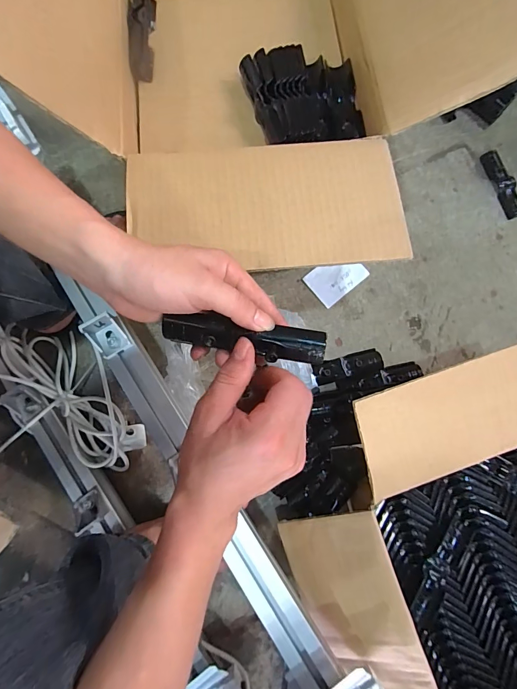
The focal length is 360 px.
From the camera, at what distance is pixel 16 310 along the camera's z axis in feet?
1.32

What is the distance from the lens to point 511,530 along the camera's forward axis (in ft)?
1.64

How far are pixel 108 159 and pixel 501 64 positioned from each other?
0.61 meters

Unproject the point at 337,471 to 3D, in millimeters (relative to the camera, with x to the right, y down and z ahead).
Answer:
(114, 180, 543)

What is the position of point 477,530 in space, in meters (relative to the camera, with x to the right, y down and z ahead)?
(0.285, 0.240, 0.499)

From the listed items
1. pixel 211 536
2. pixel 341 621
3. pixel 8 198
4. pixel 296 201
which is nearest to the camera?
pixel 8 198

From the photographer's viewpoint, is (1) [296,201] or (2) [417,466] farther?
(2) [417,466]

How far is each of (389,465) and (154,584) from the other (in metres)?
0.28

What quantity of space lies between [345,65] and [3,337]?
604 millimetres

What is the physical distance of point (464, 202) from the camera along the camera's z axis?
25.72 inches

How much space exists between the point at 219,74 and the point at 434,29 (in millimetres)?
249

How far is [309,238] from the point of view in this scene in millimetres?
339

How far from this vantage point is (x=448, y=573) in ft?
1.59

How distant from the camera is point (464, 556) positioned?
0.49 metres

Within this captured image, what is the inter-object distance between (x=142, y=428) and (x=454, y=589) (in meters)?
0.46

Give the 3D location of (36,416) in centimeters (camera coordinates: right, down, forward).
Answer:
(-32.2, 10.1, 52.6)

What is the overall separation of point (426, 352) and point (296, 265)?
378mm

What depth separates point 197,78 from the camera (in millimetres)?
446

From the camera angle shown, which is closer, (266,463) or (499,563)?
(266,463)

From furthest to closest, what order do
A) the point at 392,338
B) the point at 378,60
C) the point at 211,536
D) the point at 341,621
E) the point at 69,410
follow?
the point at 392,338
the point at 69,410
the point at 341,621
the point at 378,60
the point at 211,536

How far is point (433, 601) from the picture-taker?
1.584ft

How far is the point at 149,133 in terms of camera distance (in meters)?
0.41

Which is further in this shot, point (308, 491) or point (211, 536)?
point (308, 491)
